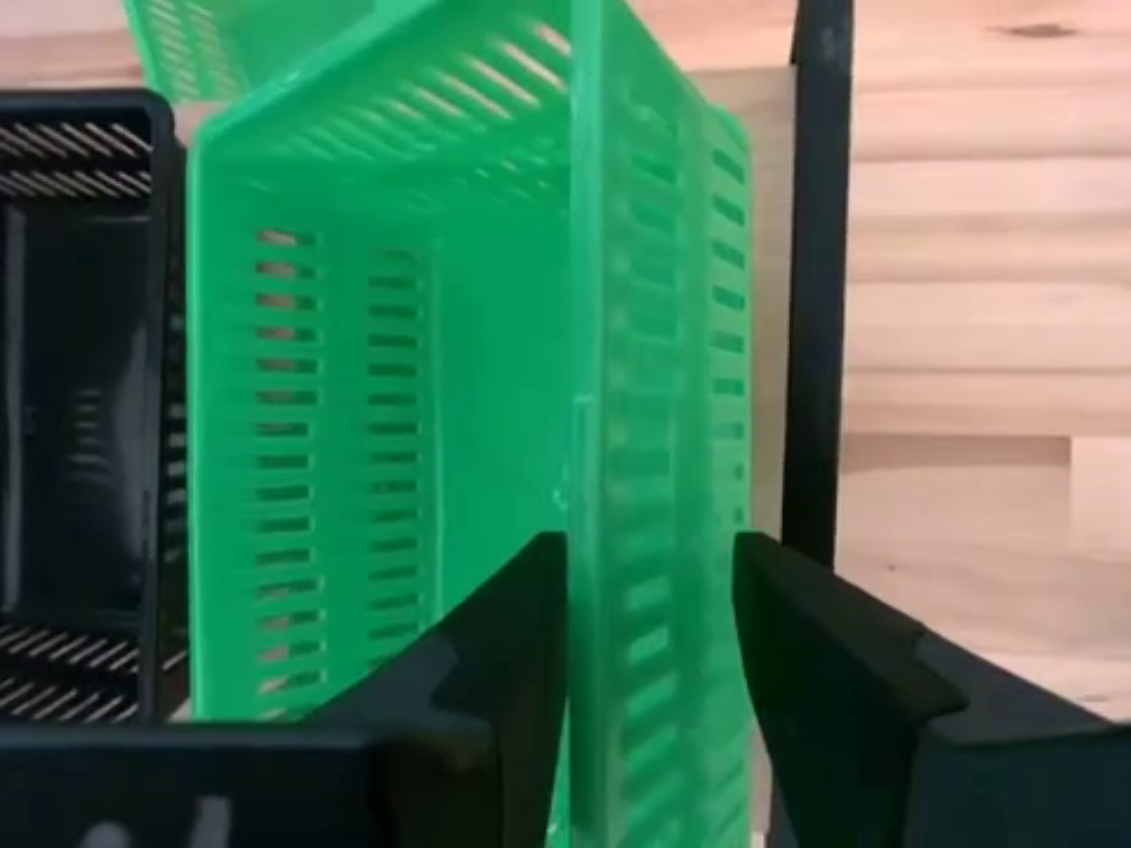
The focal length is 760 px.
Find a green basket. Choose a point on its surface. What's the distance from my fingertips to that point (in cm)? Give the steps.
Where the fingertips would meet: pixel (665, 560), depth: about 10.9 cm
Green basket: pixel (470, 177), depth: about 17.0 cm
Forward = object depth - fingertip depth = 17.0 - 10.9 = 6.1 cm
Right of the fingertips: about -3.8 cm
Down from the fingertips: about -7.5 cm
Total distance = sqrt(forward^2 + right^2 + down^2) = sqrt(6.1^2 + (-3.8)^2 + (-7.5)^2) = 10.4 cm
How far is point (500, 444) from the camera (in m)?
0.20
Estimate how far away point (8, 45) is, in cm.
42.4
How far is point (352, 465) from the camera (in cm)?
18.5
